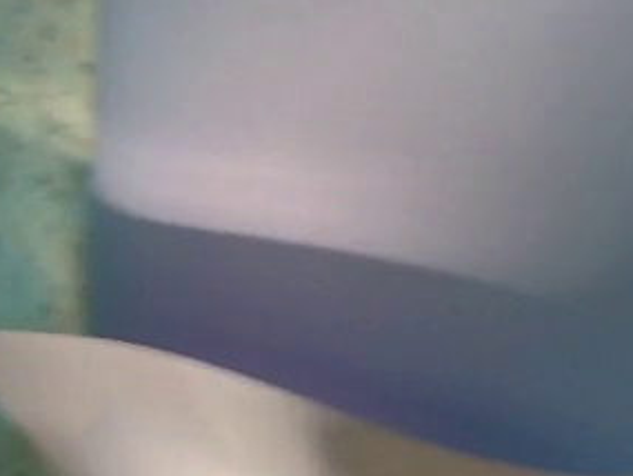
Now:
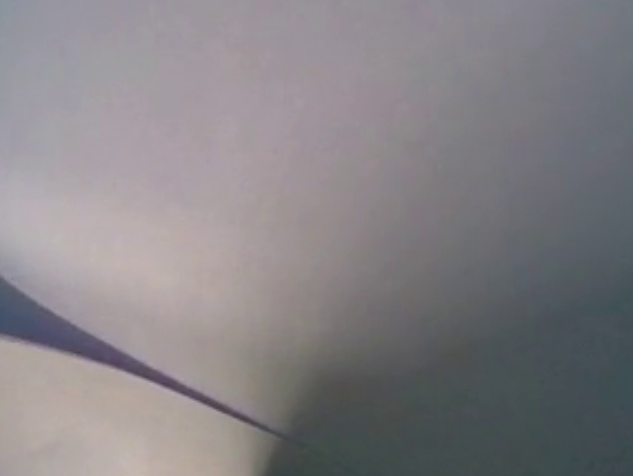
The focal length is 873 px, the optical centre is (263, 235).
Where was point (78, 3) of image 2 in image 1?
[188, 12]
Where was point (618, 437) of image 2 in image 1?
[618, 276]
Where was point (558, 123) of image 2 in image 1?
[551, 39]
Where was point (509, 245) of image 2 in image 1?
[524, 138]
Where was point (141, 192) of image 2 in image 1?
[236, 153]
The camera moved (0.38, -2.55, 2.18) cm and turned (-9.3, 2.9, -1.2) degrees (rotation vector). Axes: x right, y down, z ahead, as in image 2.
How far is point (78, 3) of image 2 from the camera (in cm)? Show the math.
Same point in image 1: (188, 12)
Lens distortion: small
With the camera's turn undone = (188, 12) rotated by (9.3, -2.9, 1.2) degrees = (144, -151)
Parallax in y = -151 − 3 = -154 px
Pixels from centre = -151 − 235 = -386 px
Depth = (focal length × move down − pixels from centre × move ahead) / parallax = (873 × (-2.55) − (-386) × 2.18) / (-154) = (-2226.15 − (-841.48)) / (-154) = -1384.67 / (-154) = 9.0 cm
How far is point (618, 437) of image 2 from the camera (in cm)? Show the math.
Same point in image 1: (618, 276)
Lens distortion: small
With the camera's turn undone = (618, 276) rotated by (9.3, -2.9, 1.2) degrees = (570, 141)
Parallax in y = 141 − 437 = -296 px
Pixels from centre = 141 − 235 = -94 px
Depth = (focal length × move down − pixels from centre × move ahead) / parallax = (873 × (-2.55) − (-94) × 2.18) / (-296) = (-2226.15 − (-204.92)) / (-296) = -2021.23 / (-296) = 6.8 cm
